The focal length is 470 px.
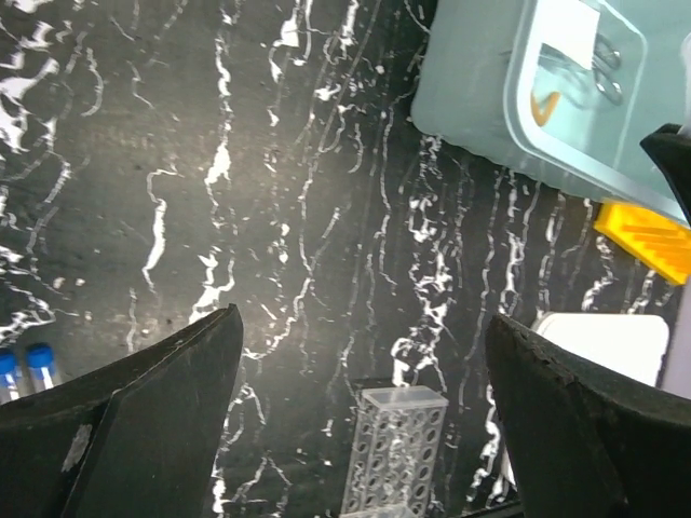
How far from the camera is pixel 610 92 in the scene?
499mm

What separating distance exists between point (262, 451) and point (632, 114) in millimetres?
498

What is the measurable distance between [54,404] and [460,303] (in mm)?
427

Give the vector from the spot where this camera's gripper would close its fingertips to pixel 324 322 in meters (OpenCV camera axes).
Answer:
(-0.022, 0.034, 0.248)

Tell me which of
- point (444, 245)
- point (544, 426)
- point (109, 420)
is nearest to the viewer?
point (109, 420)

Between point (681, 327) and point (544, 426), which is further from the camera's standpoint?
point (681, 327)

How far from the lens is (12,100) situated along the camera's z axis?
276 millimetres

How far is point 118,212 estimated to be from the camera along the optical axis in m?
0.311

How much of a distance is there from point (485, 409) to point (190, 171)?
1.301ft

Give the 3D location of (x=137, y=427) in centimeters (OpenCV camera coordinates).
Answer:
(-3.7, 3.0, 8.5)

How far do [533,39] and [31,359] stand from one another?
0.358 m

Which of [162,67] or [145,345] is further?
[145,345]

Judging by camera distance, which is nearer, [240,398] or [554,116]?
[240,398]

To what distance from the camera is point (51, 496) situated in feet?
0.209

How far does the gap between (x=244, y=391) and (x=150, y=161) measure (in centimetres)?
18.6

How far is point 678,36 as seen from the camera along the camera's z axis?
44.6 centimetres

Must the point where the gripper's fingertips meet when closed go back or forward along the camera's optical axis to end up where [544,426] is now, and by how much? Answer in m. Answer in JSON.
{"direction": "back", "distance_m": 0.052}

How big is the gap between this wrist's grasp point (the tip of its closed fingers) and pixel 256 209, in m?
0.224

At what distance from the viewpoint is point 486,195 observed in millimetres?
462

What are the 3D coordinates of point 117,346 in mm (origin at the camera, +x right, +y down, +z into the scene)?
(-155, 60, 324)

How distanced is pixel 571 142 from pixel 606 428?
0.503 meters

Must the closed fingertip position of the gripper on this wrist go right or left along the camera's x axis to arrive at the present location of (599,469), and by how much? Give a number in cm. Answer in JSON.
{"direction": "right", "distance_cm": 3.7}

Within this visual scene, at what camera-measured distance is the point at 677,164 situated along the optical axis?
30.6 cm

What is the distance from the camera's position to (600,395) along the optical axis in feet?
0.258

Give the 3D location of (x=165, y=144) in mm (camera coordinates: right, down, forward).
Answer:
(-120, -77, 317)

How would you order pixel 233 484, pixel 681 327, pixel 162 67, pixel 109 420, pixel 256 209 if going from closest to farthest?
pixel 109 420, pixel 162 67, pixel 256 209, pixel 233 484, pixel 681 327

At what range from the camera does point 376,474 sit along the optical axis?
451mm
